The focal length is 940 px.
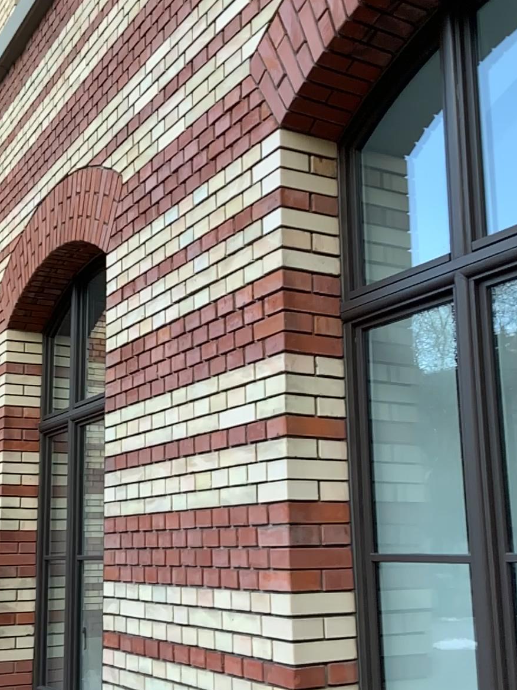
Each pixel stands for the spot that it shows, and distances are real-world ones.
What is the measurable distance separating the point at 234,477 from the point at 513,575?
1049 millimetres

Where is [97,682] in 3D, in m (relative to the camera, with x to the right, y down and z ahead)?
(-0.74, 1.55, 4.26)

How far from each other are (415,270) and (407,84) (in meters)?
0.63

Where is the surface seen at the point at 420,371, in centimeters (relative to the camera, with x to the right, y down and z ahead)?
(59, 10, 345)

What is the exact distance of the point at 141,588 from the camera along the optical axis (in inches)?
151

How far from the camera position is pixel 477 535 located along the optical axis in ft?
8.31

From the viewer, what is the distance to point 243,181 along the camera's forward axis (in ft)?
11.1

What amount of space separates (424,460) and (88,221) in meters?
2.36

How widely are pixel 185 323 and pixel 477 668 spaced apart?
5.70 feet

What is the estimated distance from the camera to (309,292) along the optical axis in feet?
10.2

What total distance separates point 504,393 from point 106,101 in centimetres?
289

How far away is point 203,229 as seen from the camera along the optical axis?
143 inches

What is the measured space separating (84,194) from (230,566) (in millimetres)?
2463

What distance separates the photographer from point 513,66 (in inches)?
132

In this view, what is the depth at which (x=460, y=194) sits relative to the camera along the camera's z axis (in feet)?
10.7

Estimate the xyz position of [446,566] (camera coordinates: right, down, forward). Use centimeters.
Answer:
(65, 76, 325)

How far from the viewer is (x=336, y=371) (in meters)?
3.02

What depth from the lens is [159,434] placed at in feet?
12.4
